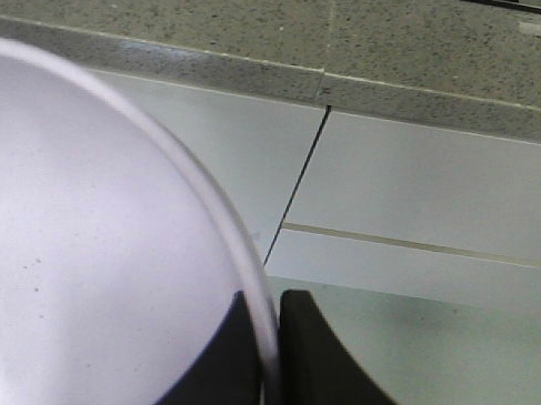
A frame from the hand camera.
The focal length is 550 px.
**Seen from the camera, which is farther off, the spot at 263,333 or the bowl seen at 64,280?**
the bowl seen at 64,280

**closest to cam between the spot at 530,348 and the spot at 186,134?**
the spot at 186,134

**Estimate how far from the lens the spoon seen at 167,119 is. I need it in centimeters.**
not visible

